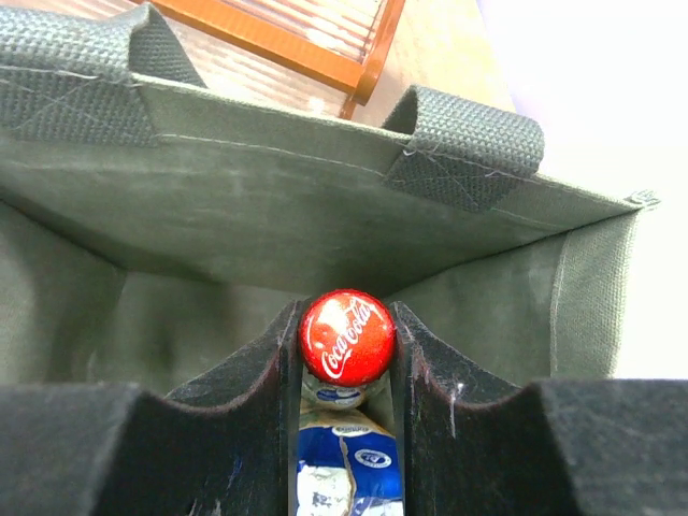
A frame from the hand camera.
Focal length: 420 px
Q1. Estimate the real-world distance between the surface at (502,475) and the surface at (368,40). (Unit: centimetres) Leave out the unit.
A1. 28.9

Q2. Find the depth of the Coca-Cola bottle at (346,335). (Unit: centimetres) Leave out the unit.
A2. 11.1

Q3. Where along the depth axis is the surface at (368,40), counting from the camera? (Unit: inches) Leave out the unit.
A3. 10.9

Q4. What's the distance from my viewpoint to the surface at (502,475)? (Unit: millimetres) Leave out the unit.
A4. 45

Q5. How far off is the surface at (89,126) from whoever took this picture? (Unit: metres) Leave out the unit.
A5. 0.117

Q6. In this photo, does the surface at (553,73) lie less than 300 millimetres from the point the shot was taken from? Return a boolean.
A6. false

